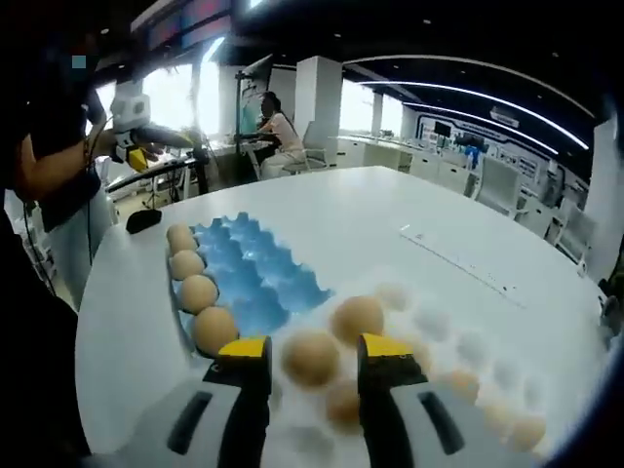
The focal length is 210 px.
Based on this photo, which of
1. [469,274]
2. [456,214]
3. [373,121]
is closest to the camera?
[469,274]

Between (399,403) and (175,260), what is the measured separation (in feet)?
0.75

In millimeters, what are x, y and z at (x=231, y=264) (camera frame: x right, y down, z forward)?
(-99, 29, 229)

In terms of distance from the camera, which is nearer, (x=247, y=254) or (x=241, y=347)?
(x=241, y=347)

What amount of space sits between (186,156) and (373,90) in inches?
275.74

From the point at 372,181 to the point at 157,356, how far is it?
2.425 feet

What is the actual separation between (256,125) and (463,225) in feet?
5.75

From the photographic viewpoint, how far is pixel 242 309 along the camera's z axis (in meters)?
0.17

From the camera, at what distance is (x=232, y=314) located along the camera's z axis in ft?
0.52

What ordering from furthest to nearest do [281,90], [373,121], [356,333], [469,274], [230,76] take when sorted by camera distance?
[373,121] > [281,90] > [230,76] > [469,274] > [356,333]

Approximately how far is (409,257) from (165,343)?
0.35 m

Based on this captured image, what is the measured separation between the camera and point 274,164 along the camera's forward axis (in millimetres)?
1991

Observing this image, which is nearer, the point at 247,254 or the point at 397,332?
the point at 397,332

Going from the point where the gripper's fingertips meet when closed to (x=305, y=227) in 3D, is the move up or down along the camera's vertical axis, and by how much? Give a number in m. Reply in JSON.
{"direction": "up", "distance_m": 0.079}

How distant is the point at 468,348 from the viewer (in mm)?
130

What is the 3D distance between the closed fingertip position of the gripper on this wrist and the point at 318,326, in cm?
3.6

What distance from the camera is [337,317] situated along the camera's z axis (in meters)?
0.16

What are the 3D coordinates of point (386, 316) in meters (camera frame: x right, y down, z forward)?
(0.066, 0.070, 0.171)

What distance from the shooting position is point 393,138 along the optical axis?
527.7cm

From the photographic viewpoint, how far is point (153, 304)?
18.7 cm

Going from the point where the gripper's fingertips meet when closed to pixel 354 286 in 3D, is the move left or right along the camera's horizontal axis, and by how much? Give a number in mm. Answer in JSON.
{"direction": "right", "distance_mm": 30}

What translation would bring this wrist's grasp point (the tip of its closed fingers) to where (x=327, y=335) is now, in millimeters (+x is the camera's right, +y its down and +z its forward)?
(-2, 17, 16)

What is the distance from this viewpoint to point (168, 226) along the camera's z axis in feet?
1.16

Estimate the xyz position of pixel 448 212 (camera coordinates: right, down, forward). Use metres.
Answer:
(0.385, -0.083, 0.499)

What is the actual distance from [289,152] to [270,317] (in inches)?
84.89

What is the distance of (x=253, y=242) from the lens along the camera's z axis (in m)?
0.28

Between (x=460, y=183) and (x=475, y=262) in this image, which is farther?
(x=460, y=183)
